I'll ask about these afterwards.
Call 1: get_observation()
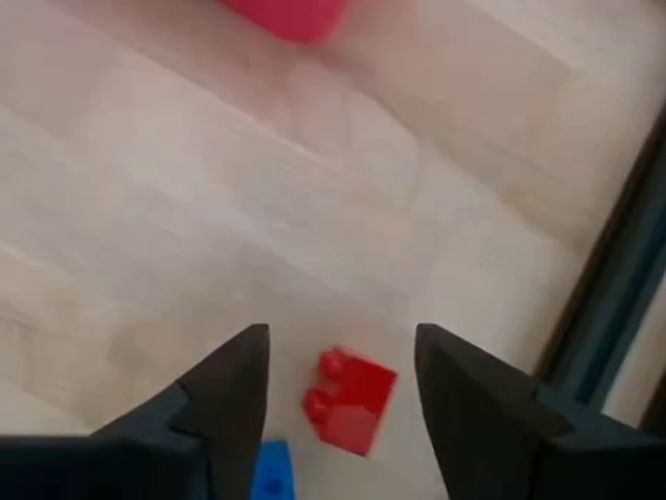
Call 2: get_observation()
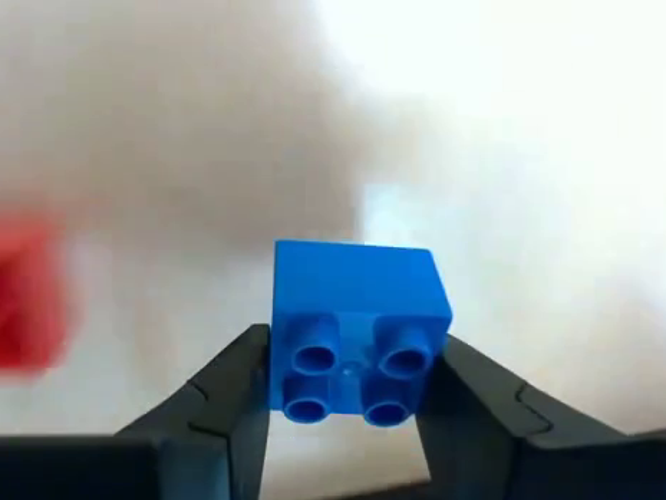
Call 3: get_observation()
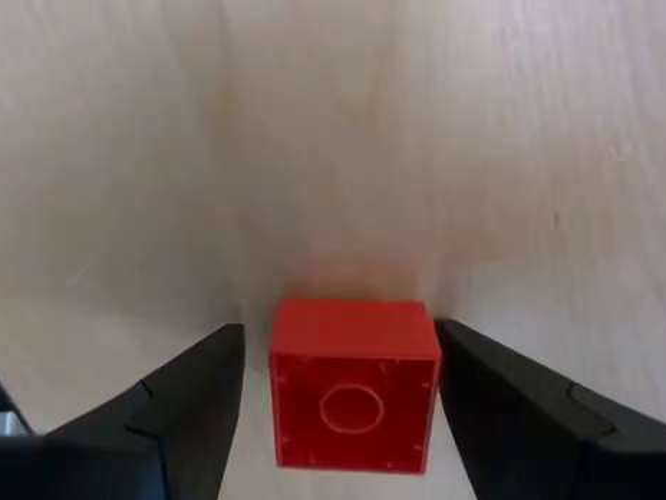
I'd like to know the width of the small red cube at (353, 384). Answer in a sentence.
It measures about 30 mm.
